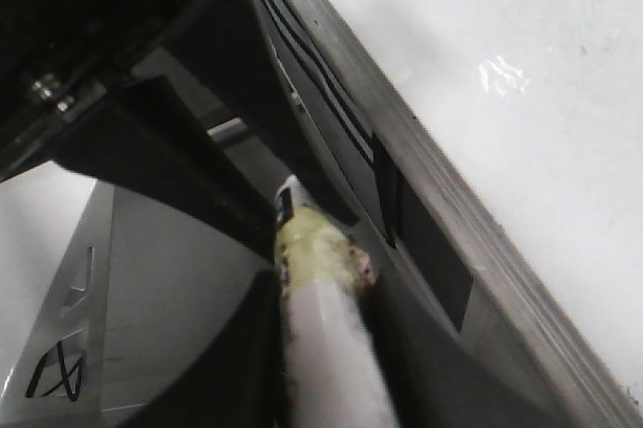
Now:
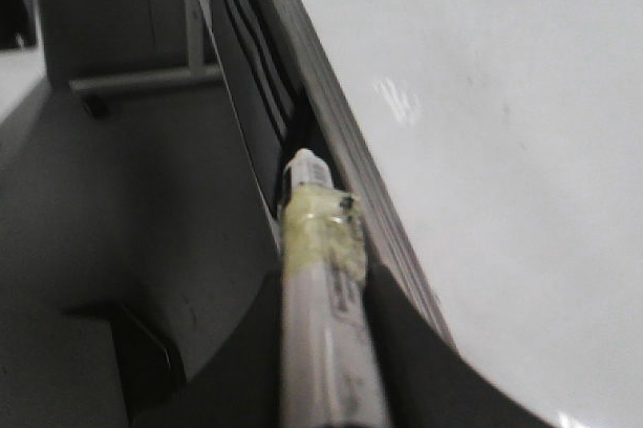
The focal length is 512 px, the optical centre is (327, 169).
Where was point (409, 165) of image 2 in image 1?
[530, 197]
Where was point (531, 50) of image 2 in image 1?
out of view
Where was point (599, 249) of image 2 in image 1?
out of view
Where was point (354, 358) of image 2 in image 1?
moved
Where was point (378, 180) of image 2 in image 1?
[490, 226]
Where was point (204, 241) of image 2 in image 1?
hidden
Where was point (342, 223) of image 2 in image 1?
moved
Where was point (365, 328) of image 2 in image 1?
on the gripper
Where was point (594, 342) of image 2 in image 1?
out of view
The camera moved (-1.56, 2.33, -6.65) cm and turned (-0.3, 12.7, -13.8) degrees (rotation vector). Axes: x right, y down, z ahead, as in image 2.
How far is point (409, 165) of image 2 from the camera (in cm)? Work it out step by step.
Match in image 1: (530, 197)
Lens distortion: small
With the camera's turn undone = (530, 197) rotated by (0.3, -12.7, 13.8) degrees = (397, 225)
Parallax in y = 225 - 165 = 60 px
Pixels from centre = 225 - 169 = 56 px
Depth = (focal length * move down - pixels from centre * move ahead) / parallax = (512 * 2.33 - 56 * (-6.65)) / 60 = (1192.96 - (-372.4)) / 60 = 1565.36 / 60 = 26.1 cm
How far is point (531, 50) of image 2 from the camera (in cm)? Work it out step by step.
Match in image 1: out of view, so can't triangulate
Depth: about 24.7 cm
